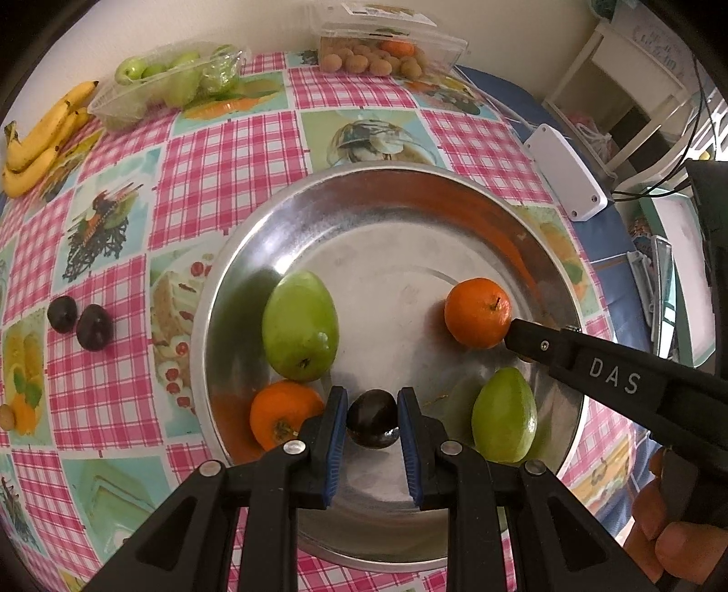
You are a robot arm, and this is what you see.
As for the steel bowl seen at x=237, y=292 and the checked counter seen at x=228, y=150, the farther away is the checked counter.
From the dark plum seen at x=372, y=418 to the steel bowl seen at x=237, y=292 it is 8.7 centimeters.
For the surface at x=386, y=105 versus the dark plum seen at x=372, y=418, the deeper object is the surface at x=386, y=105.
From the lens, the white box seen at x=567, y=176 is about 21.4 centimeters away.
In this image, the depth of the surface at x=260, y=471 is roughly 6.5 centimeters.
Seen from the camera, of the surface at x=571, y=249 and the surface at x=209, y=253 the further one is the surface at x=571, y=249.
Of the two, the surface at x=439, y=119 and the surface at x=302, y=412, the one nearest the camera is the surface at x=302, y=412.
